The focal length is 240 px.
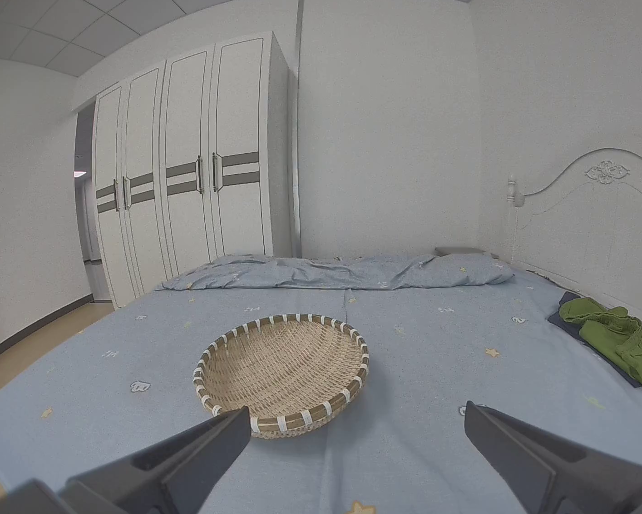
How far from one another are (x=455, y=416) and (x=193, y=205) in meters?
1.688

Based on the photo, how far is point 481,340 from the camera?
451 millimetres

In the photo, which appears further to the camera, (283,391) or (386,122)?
(386,122)

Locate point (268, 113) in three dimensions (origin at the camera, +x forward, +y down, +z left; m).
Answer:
(1.351, -0.873, 0.335)

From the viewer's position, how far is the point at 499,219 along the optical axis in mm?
1427

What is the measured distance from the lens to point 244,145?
1377 mm

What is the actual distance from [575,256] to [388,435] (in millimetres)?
1195

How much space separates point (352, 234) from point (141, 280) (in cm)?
171.1

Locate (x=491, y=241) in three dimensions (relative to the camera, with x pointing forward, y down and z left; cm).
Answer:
(154.7, -16.2, -131.0)

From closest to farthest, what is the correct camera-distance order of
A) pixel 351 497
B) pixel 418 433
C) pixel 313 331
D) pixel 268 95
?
1. pixel 351 497
2. pixel 418 433
3. pixel 313 331
4. pixel 268 95

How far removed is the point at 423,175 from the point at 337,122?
0.806 m

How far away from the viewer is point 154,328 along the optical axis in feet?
2.059

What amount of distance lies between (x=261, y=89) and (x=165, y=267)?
1.328 meters

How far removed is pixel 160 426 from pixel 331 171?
186.3cm

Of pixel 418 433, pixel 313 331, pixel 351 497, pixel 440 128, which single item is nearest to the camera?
pixel 351 497

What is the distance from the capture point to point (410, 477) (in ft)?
0.598

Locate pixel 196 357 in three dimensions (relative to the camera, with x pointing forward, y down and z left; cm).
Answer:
(47.1, 21.3, 28.5)

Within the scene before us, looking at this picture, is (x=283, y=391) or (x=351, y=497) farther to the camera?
(x=283, y=391)

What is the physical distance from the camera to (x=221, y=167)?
1412 mm

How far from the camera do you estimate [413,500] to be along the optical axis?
0.506 ft

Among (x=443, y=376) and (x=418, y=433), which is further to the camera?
(x=443, y=376)

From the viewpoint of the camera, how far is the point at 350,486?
0.185 meters

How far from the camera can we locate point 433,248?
6.091 feet
